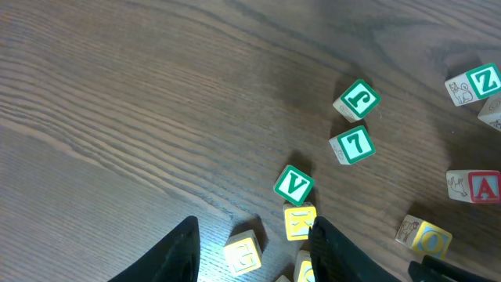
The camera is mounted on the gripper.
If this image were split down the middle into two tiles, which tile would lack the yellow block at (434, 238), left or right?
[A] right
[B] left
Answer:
B
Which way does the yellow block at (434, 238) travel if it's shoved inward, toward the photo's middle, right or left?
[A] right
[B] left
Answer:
B
